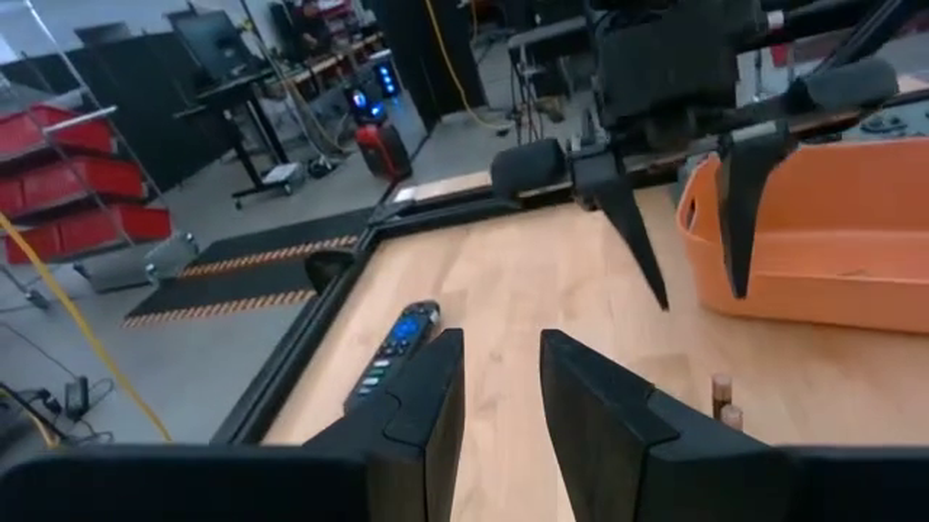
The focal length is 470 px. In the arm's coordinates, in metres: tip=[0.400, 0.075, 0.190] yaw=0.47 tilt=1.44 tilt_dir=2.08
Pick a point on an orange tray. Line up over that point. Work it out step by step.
Orange tray: at (839, 260)
Spot straight below the gripper: below the picture
Gap right in the picture ≈ 0.236 m
Gap up in the picture ≈ 0.238 m
Picture right, in the arm's axes = (cos(yaw), sin(yaw)) = (cos(0.47), sin(0.47)) = (0.892, 0.453)
Picture up, in the arm's axes = (-sin(yaw), cos(yaw)) = (-0.453, 0.892)
Move = gap right × picture right + gap up × picture up = 0.236 × (0.892, 0.453) + 0.238 × (-0.453, 0.892) = (0.103, 0.319) m
Target = tip + move = (0.400, 0.075) + (0.103, 0.319) = (0.503, 0.394) m
Length of the move = √(0.103² + 0.319²) = 0.335 m
Lined up before the move (within 0.02 m)? 0.335 ≥ 0.02, so no
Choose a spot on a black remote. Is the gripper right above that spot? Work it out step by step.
Black remote: at (411, 331)
Spot straight below the gripper: below the picture
Gap right in the picture ≈ -0.118 m
Gap up in the picture ≈ 0.263 m
Picture right, in the arm's axes = (cos(yaw), sin(yaw)) = (cos(0.47), sin(0.47)) = (0.892, 0.453)
Picture up, in the arm's axes = (-sin(yaw), cos(yaw)) = (-0.453, 0.892)
Move = gap right × picture right + gap up × picture up = -0.118 × (0.892, 0.453) + 0.263 × (-0.453, 0.892) = (-0.224, 0.181) m
Target = tip + move = (0.400, 0.075) + (-0.224, 0.181) = (0.176, 0.256) m
Length of the move = √((-0.224)² + 0.181²) = 0.288 m
Lined up (within 0.02 m)? 0.288 ≥ 0.02, so no
